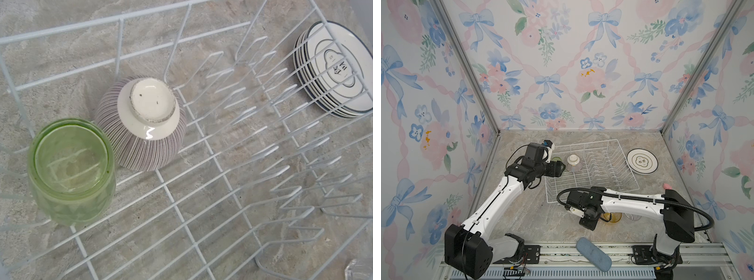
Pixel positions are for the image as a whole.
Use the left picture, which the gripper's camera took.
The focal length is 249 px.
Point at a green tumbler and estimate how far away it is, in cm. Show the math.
Location: (71, 166)
Opposite edges: (28, 172), (114, 172)
Span in the image = 114 - 28 = 86 px
True span: about 6.1 cm
Depth = focal length * true span / span in the image = 249 * 6.1 / 86 = 17.7 cm
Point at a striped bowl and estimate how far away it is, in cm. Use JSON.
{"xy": [143, 122], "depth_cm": 25.4}
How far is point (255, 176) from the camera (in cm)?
37.5
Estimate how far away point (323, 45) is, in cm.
47.2
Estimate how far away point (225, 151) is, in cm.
37.0
